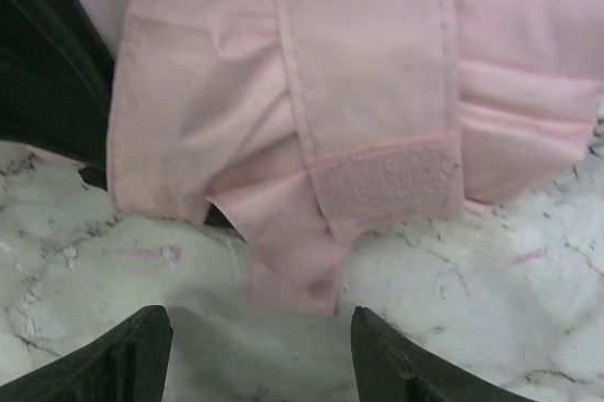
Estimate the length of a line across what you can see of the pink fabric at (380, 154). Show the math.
True span ≈ 9.8 cm
Edge pixels: (109, 154), (582, 154)
Apparent span = 582 - 109 = 473 px
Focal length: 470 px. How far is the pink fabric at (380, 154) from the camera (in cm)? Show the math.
Distance from the camera = focal length · true span / apparent span = 470 · 9.8 / 473 = 9.7 cm
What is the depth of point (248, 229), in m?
0.103
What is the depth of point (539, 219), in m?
0.145
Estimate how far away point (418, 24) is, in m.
0.081
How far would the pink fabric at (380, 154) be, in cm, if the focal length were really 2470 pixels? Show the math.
Distance from the camera = focal length · true span / apparent span = 2470 · 9.8 / 473 = 51.2 cm
